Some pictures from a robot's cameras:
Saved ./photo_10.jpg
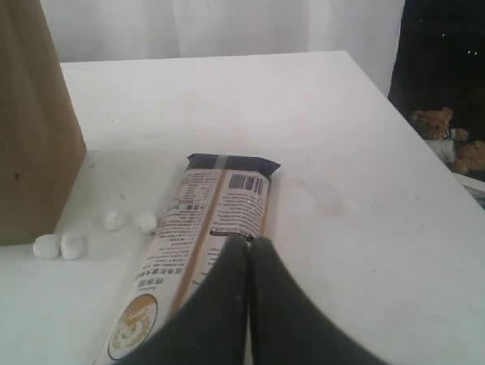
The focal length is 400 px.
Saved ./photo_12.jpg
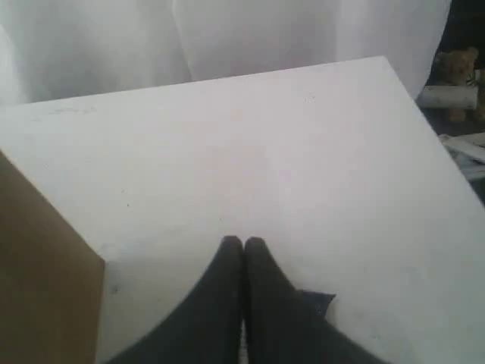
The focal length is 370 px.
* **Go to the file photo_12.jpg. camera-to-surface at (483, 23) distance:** 141.6 centimeters
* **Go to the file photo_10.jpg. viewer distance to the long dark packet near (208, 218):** 33.5 centimeters
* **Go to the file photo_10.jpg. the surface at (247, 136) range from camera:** 49.1 centimeters
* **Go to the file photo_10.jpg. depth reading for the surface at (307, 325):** 7.4 centimeters
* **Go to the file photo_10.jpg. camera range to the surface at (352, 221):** 36.8 centimeters
